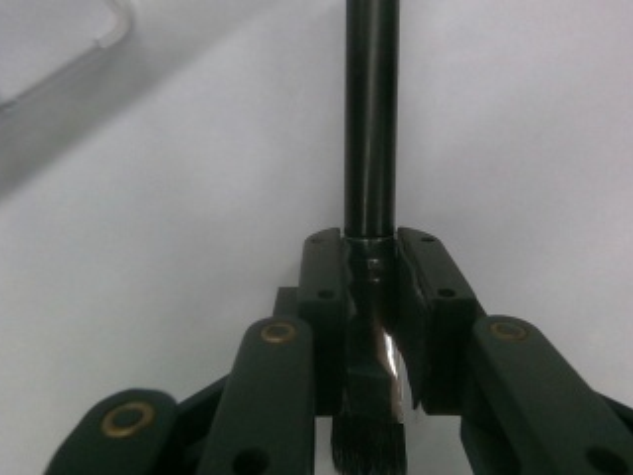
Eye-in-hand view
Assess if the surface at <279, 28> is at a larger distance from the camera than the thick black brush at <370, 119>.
yep
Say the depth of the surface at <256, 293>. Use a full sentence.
The depth at the surface at <256, 293> is 122 millimetres.
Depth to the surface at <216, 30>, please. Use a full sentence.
The surface at <216, 30> sits 118 millimetres from the camera.
